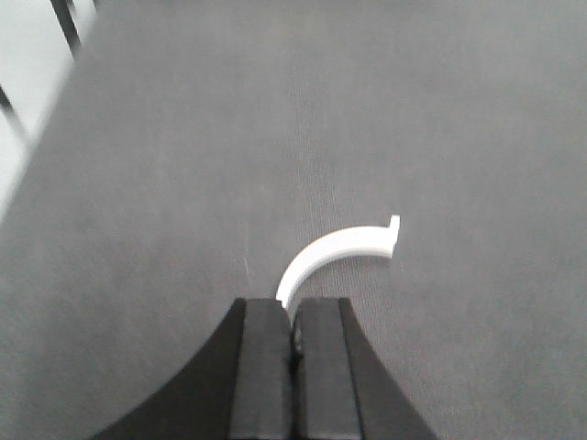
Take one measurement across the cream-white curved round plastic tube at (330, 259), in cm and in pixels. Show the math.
Real size ≈ 12.4 cm
Endpoints: (280, 283), (398, 227)
Apparent size = √((398 − 280)² + (283 − 227)²) = 131 px
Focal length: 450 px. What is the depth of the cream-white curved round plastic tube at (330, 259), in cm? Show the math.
Depth = focal length × real size / apparent size = 450 × 12.4 / 131 = 42.6 cm
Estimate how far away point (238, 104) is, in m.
0.538
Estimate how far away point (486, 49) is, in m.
0.614
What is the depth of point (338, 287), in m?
0.398
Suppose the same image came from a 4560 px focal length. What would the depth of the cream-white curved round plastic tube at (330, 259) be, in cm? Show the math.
Depth = focal length × real size / apparent size = 4560 × 12.4 / 131 = 431.6 cm
